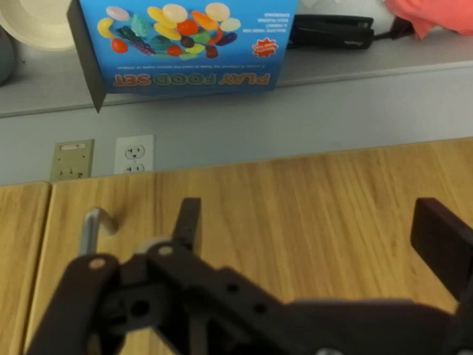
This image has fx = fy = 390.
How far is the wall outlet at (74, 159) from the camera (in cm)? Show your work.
Physical size ~ 6.9 cm
Endpoints: (52, 162), (92, 158)
Size in the image = sqrt((92 - 52)**2 + (162 - 158)**2) = 40 px
Depth = focal length * physical size / size in the image = 390 * 6.9 / 40 = 67.3 cm
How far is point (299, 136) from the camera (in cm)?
68.3
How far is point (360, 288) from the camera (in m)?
0.192
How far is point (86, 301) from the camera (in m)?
0.093
